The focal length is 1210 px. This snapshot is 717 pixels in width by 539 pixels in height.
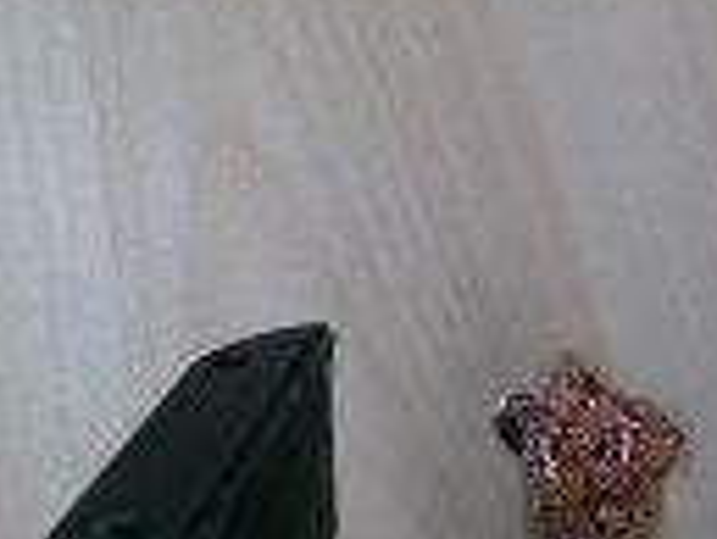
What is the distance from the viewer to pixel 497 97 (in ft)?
0.481

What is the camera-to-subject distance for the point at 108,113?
154mm

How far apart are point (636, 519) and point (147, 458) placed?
71mm

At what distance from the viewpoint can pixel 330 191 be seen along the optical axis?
14.7cm

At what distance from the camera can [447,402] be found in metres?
0.139

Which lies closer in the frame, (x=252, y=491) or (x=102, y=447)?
(x=252, y=491)

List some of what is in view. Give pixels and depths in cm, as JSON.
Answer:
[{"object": "small gold-and-pink trinket", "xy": [586, 458], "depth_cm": 13.3}]

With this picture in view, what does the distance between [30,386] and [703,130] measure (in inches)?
3.33

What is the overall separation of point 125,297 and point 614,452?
0.060m

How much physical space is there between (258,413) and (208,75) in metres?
0.078

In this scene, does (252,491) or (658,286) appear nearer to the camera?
(252,491)

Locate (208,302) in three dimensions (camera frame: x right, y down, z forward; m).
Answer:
(-0.017, 0.004, 0.146)

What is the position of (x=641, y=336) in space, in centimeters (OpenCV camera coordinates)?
(3.3, 0.8, 13.7)

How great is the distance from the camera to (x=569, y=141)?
144 millimetres

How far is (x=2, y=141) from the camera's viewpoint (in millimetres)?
155

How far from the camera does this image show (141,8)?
157 millimetres

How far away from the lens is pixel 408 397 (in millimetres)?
140
